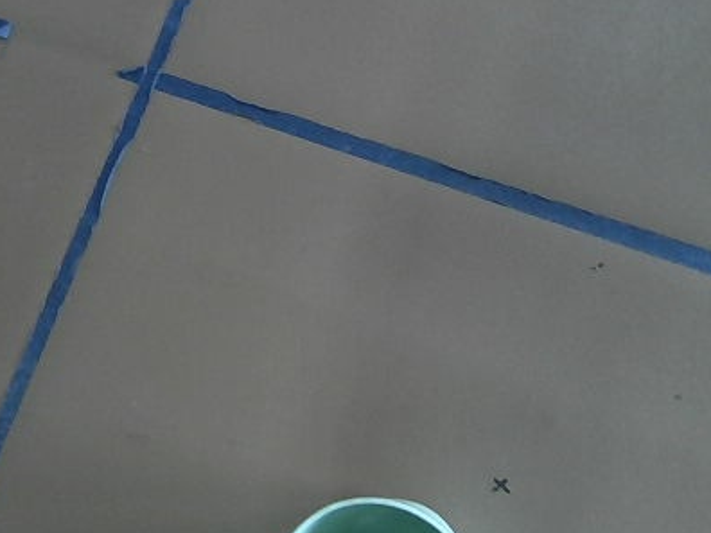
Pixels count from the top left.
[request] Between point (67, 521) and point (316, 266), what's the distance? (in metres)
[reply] Just about 0.173 metres.
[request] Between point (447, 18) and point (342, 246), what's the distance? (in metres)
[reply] Just about 0.123 metres.
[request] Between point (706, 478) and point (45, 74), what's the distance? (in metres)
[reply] Just about 0.377 metres.
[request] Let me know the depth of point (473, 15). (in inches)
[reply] 15.9 inches, roughly.
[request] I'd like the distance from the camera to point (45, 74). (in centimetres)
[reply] Looks like 43.9 centimetres.
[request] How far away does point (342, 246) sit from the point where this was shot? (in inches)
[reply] I'd estimate 15.6 inches.
